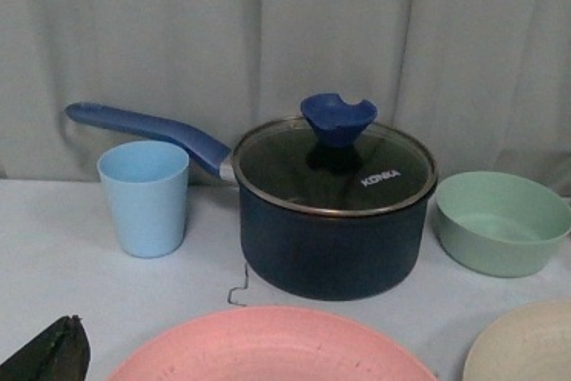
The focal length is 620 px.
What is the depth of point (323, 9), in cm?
52.0
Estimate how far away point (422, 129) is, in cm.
58.6
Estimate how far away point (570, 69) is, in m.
0.562
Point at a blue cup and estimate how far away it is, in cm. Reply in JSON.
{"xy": [151, 185], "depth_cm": 49.1}
